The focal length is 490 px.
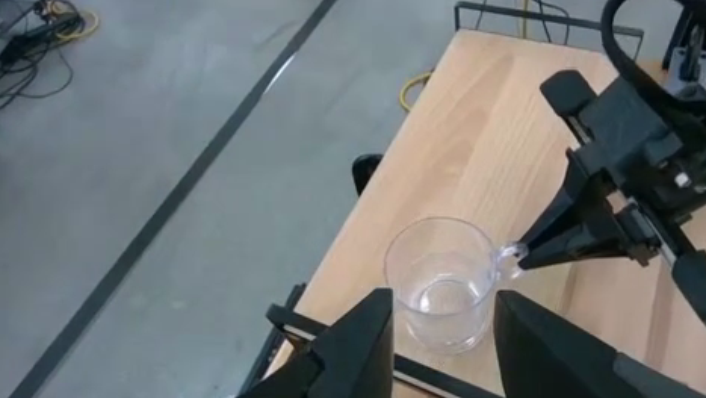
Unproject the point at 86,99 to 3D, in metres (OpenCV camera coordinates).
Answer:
(-1.249, -0.468, 2.460)

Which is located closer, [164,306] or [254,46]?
[164,306]

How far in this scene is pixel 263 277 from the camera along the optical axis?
5.404 feet

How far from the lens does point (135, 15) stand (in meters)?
2.84

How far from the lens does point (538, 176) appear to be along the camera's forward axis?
0.44m

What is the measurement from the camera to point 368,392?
0.231ft

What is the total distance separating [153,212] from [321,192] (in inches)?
25.59

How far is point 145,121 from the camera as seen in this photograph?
226.6cm

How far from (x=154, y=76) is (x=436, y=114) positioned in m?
2.26

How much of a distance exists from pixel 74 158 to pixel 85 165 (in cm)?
8.9

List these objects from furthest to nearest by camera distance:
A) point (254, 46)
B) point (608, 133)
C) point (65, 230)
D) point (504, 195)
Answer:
point (254, 46)
point (65, 230)
point (504, 195)
point (608, 133)

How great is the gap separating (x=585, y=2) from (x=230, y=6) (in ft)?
5.89

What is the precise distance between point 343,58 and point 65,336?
1537 millimetres

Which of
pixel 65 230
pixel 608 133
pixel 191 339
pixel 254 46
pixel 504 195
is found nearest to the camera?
pixel 608 133

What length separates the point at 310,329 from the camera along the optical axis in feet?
1.19

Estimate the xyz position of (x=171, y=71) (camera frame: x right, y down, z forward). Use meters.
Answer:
(-0.858, -0.603, 2.460)

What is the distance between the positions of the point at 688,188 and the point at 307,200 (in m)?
1.59

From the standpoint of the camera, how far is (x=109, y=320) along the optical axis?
1676 millimetres

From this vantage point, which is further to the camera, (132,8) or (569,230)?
(132,8)

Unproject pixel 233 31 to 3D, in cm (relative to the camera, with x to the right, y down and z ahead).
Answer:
(-59.1, -84.1, 257.3)

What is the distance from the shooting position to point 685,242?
0.825 ft

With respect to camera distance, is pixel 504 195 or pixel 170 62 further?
pixel 170 62

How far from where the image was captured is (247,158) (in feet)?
6.57
